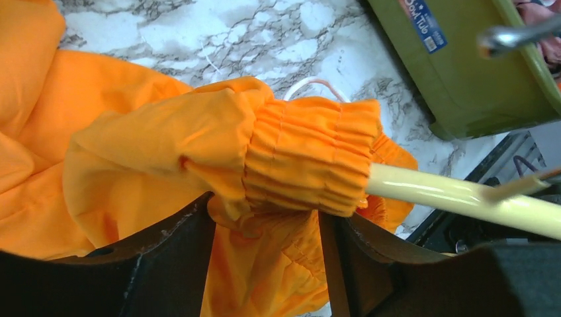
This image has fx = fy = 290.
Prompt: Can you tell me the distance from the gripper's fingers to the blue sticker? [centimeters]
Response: 36.6 cm.

